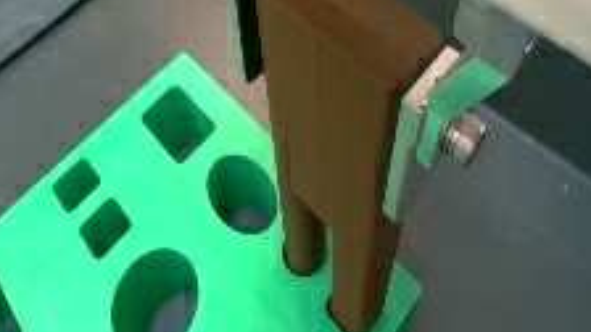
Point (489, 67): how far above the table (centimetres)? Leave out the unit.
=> 20.2
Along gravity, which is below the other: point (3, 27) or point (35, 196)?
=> point (3, 27)
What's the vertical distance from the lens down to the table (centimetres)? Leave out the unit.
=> 26.9
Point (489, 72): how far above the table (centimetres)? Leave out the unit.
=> 20.0
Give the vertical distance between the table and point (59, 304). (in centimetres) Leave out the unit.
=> 4.8
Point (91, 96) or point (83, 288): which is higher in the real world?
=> point (83, 288)
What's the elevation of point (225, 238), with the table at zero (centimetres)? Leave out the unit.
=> 4.8
